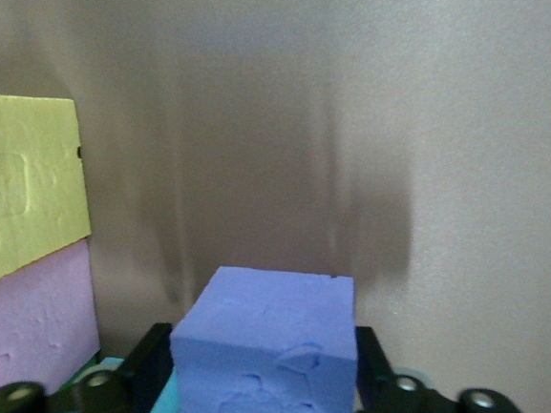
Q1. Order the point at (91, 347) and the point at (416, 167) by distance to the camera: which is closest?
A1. The point at (416, 167).

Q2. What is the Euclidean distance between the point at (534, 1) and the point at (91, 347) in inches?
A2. 9.5 inches.

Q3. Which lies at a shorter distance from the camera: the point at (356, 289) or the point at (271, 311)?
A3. The point at (271, 311).

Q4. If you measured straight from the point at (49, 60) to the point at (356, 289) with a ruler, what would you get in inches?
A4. 6.6 inches.

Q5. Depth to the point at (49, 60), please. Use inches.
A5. 6.4 inches.

